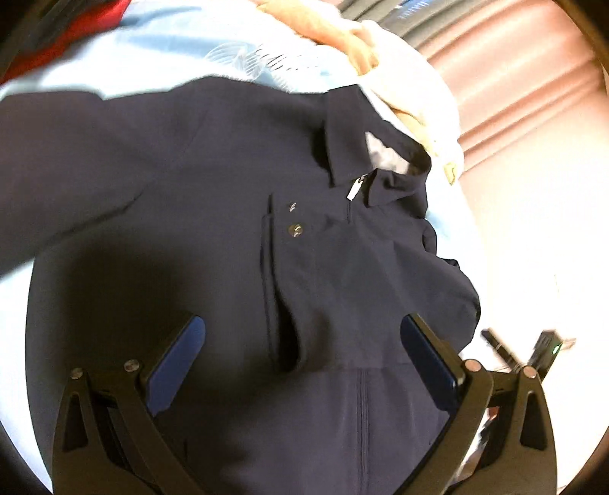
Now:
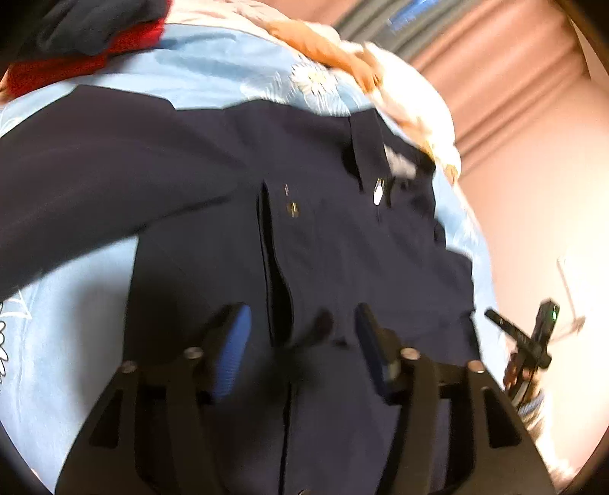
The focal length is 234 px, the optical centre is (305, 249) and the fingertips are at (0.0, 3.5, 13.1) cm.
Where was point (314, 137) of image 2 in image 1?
[275, 120]
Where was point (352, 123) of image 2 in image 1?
[326, 102]
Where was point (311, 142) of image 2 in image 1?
[271, 128]
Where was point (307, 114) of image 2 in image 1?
[271, 92]
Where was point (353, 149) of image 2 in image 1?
[324, 135]
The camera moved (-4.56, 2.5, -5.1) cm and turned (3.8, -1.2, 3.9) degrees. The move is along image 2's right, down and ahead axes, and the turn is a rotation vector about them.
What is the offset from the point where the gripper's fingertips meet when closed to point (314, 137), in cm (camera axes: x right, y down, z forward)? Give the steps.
Match in image 1: (275, 120)
Lens distortion: too large to triangulate
Depth by eye ~ 25.2 cm
Right of the camera ~ 1.2 cm
Down from the camera ~ -13.2 cm
Offset = (right, down, depth) - fingertips = (1.2, -13.2, 25.2) - (0.0, 3.5, 13.1) = (1.2, -16.7, 12.1) cm
Between the fingers? no
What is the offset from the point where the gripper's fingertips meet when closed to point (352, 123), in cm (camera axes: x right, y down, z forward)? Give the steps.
Match in image 1: (326, 102)
Lens distortion: too large to triangulate
Depth by eye ~ 27.9 cm
Right of the camera ~ 6.4 cm
Down from the camera ~ -17.1 cm
Offset = (right, down, depth) - fingertips = (6.4, -17.1, 27.9) - (0.0, 3.5, 13.1) = (6.4, -20.6, 14.8) cm
Between the fingers? no
